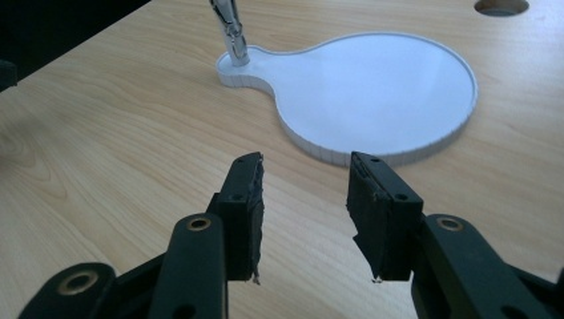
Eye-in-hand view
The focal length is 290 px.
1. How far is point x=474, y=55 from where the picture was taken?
The depth is 27.5 centimeters.
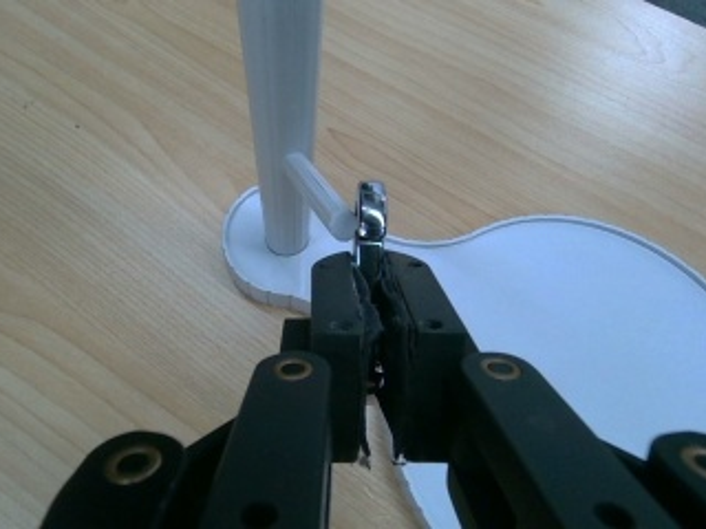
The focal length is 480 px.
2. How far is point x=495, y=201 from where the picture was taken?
The depth is 25.1 centimeters.
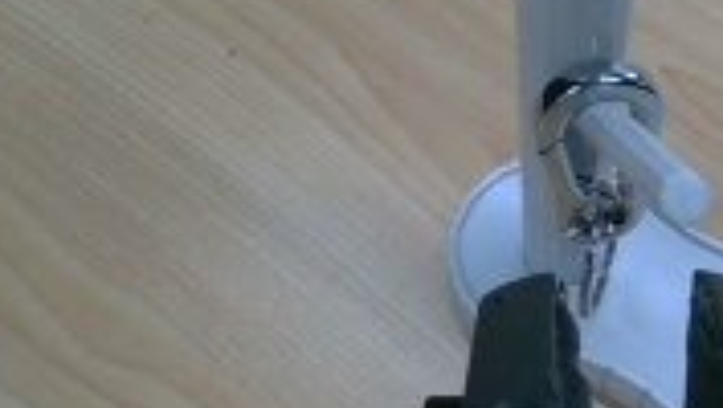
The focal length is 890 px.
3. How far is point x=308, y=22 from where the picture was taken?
The depth is 29.4 centimeters.
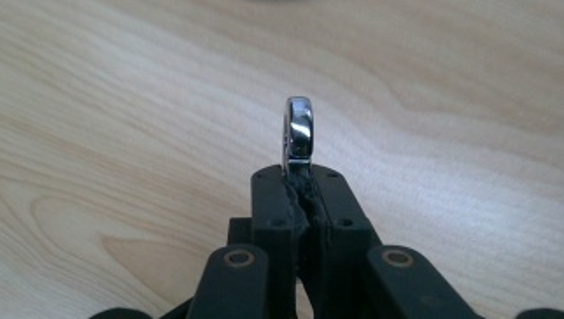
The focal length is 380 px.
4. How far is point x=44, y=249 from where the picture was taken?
The depth is 17.4 centimeters.
